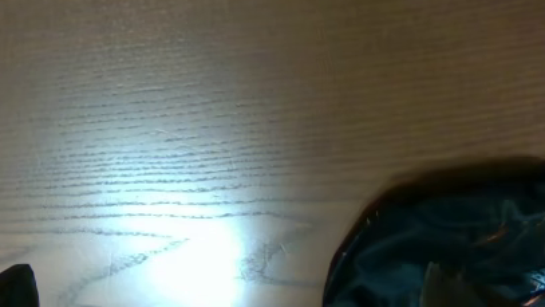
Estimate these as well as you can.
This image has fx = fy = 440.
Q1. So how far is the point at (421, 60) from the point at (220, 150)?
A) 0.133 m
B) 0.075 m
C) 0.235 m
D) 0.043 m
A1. A)

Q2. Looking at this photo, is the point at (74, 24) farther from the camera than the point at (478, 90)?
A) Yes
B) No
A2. B)

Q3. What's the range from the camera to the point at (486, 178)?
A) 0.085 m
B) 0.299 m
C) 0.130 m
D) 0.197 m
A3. B)

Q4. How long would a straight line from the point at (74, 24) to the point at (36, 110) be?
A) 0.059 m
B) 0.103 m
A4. A)

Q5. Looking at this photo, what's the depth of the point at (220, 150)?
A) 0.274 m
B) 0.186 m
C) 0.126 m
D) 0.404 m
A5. A)

